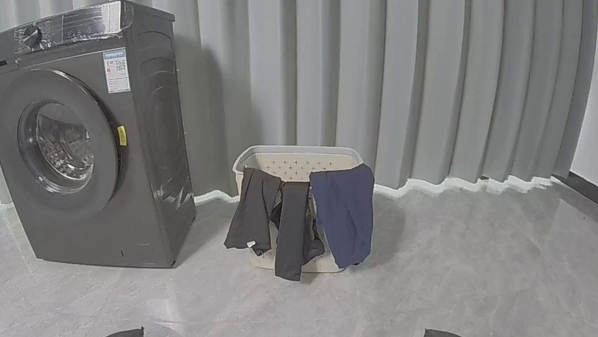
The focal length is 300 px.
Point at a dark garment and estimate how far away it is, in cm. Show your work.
Pixel: (259, 199)
Edge pixels: (247, 246), (267, 173)
Size in the image = sqrt((267 - 247)^2 + (246 - 173)^2) = 76 px
Actual size ≈ 20.9 cm
Distance = focal length * actual size / size in the image = 300 * 20.9 / 76 = 82.5 cm
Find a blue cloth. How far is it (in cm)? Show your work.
Pixel: (343, 192)
Edge pixels: (319, 221), (372, 212)
Size in the image = sqrt((372 - 319)^2 + (221 - 212)^2) = 54 px
Actual size ≈ 14.5 cm
Distance = focal length * actual size / size in the image = 300 * 14.5 / 54 = 80.6 cm
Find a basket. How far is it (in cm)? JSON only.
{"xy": [290, 162], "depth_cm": 105.6}
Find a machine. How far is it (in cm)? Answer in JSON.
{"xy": [81, 90], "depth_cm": 67.9}
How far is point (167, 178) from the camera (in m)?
0.972
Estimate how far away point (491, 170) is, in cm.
145.2
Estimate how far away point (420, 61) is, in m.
1.233
